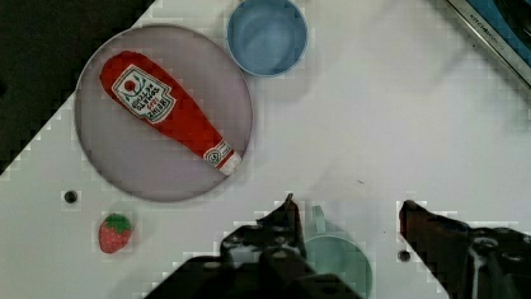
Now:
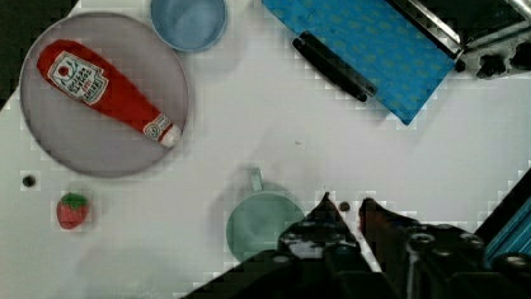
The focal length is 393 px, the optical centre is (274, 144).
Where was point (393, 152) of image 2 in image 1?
[314, 90]
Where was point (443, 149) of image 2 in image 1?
[367, 93]
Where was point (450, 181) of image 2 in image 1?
[369, 127]
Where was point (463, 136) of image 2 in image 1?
[389, 81]
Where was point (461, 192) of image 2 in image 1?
[380, 140]
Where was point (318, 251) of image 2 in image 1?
on the gripper
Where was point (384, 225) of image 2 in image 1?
on the gripper
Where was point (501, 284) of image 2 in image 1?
on the gripper
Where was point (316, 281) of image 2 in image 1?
on the gripper
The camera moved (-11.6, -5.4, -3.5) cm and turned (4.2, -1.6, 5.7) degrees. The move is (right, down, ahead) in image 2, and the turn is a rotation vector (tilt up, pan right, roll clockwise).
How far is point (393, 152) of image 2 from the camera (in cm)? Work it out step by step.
In image 1: (314, 90)
Lens distortion: small
Corrected for the turn = (314, 90) rotated by (-4.2, 1.6, -5.7) degrees = (321, 115)
Parallax in x = 321 - 393 = -72 px
Pixels from centre = 321 - 274 = 47 px
Depth = (focal length · move right - pixels from centre · move ahead) / parallax = (393 · (-11.6) - 47 · (-3.5)) / (-72) = (-4558.8 - (-164.5)) / (-72) = -4394.3 / (-72) = 61.0 cm
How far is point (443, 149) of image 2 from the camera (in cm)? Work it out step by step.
In image 1: (367, 93)
Lens distortion: small
Corrected for the turn = (367, 93) rotated by (-4.2, 1.6, -5.7) degrees = (374, 112)
Parallax in x = 374 - 443 = -69 px
Pixels from centre = 374 - 274 = 100 px
Depth = (focal length · move right - pixels from centre · move ahead) / parallax = (393 · (-11.6) - 100 · (-3.5)) / (-69) = (-4558.8 - (-350)) / (-69) = -4208.8 / (-69) = 61.0 cm
